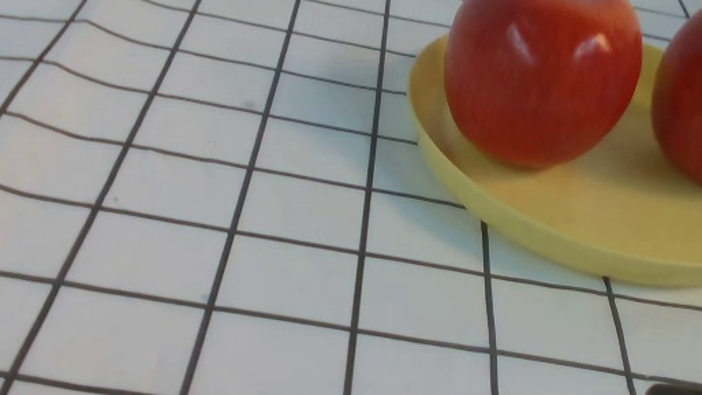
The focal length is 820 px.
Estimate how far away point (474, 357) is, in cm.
27.9
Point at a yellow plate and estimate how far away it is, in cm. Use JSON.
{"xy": [613, 212], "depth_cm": 35.2}
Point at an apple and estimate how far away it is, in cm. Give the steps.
Position in the image: (544, 48)
Edge pixels: (459, 10), (619, 117)
Size in pixels = sqrt((619 - 459)^2 + (117 - 10)^2) = 192 px
Actual size: about 7.7 cm
Distance from the camera = focal length * actual size / size in pixels = 820 * 7.7 / 192 = 32.9 cm
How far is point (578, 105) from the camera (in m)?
0.32
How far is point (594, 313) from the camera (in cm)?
30.6
